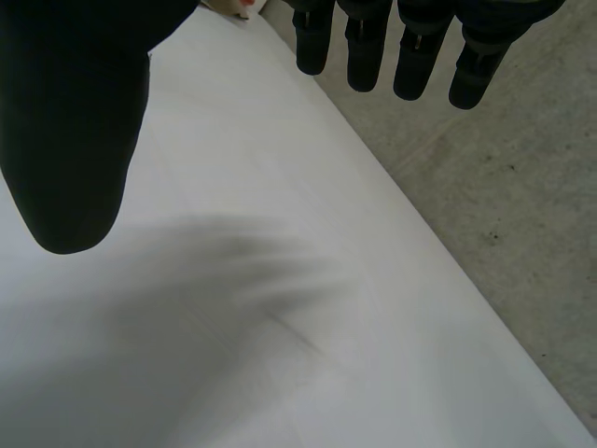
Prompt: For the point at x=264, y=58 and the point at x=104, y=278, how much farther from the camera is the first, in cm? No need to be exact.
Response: 47 centimeters

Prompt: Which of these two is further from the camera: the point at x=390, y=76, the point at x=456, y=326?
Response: the point at x=390, y=76

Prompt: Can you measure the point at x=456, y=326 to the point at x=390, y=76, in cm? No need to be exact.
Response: 52 centimeters

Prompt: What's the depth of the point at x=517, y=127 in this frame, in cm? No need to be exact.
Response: 60 centimeters

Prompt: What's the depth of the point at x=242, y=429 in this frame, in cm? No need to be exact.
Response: 17 centimeters

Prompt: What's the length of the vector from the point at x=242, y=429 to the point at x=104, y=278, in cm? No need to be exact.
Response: 9 centimeters

